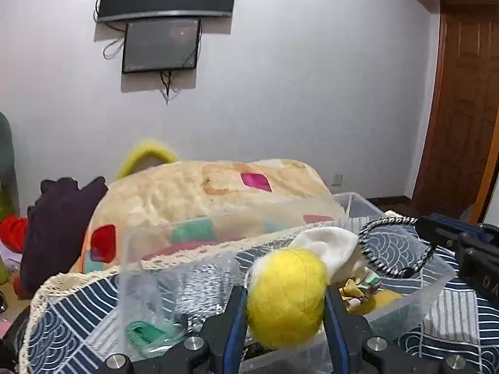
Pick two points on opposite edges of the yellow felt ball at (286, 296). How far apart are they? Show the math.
Physical size ≈ 4.7 cm
Endpoints: (279, 347), (293, 248)
Size in the image = √((293 − 279)² + (347 − 248)²) = 100 px
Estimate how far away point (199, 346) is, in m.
0.076
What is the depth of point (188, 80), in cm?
120.8
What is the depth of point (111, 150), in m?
1.188
